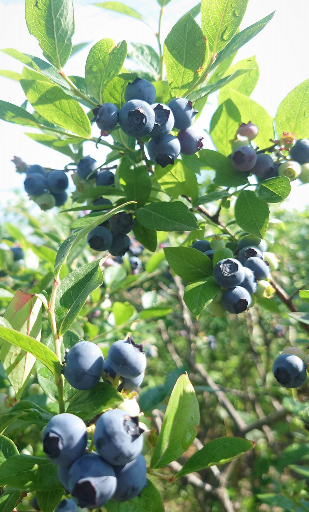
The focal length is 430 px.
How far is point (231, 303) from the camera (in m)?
0.164
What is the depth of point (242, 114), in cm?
19.1
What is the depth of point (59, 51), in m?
0.174
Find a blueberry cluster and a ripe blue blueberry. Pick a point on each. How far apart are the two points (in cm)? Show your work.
Blueberry cluster: pixel (108, 431), depth ≈ 11.8 cm
Ripe blue blueberry: pixel (118, 437), depth ≈ 11.7 cm
Difference in the image plane ≈ 0.3 cm
Depth difference = 11.8 - 11.7 = 0.1 cm
Straight-line distance = √(difference in the image plane² + depth difference²) = √(0.3² + 0.1²) = 0.3 cm
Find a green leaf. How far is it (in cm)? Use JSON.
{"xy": [176, 424], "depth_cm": 14.1}
